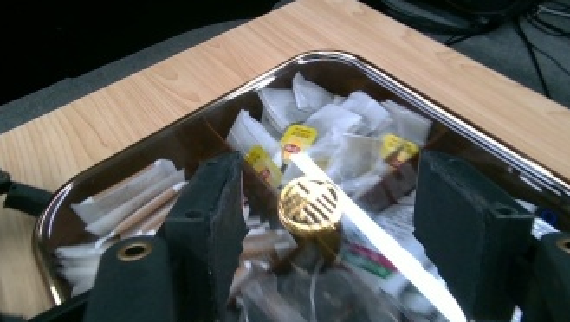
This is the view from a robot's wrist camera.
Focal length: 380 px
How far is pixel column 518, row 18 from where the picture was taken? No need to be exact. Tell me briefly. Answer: Somewhere near 151 centimeters.
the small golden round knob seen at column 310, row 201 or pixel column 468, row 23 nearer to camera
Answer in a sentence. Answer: The small golden round knob seen at column 310, row 201 is in front.
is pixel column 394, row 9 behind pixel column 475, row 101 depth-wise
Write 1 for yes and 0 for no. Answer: 1
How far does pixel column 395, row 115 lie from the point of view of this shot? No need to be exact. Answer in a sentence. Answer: I'd estimate 27 centimeters.
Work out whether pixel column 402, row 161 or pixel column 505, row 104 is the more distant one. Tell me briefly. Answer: Pixel column 505, row 104, I'd say.
